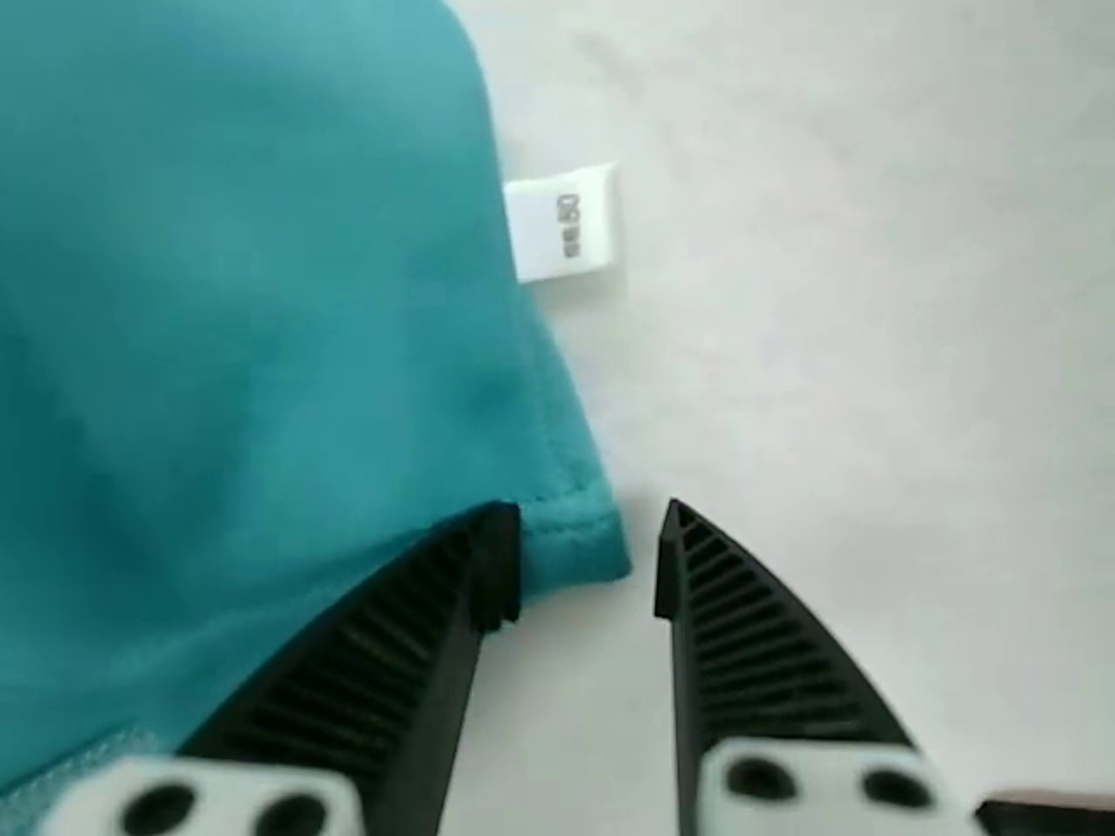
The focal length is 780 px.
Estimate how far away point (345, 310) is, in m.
0.119
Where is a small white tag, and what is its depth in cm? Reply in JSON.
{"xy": [563, 218], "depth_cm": 11.5}
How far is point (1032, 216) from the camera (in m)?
0.113
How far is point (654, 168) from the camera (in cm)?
11.2
